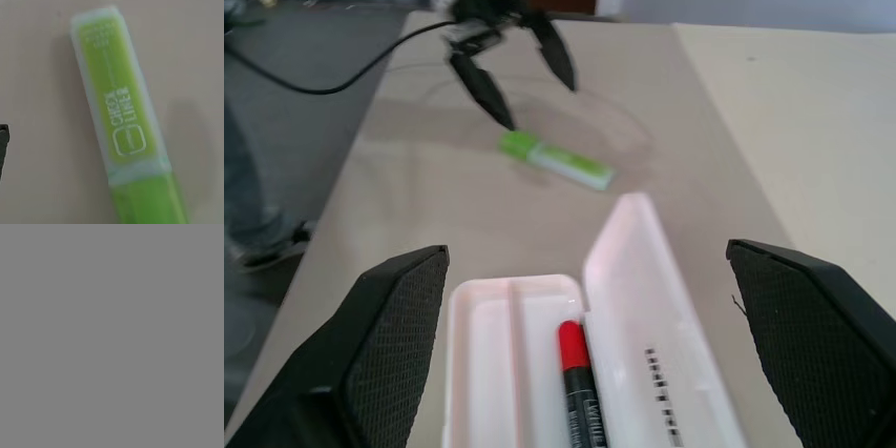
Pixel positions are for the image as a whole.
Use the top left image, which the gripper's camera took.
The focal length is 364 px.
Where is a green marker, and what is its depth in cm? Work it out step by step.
Location: (131, 176)
Edges: (101, 149), (161, 133)
Apparent size = √((161 − 101)² + (149 − 133)²) = 62 px
True size ≈ 2.2 cm
Distance from the camera = focal length × true size ÷ apparent size = 364 × 2.2 ÷ 62 = 12.9 cm
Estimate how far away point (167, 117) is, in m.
0.14
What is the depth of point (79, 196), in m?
0.13
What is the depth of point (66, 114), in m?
0.15
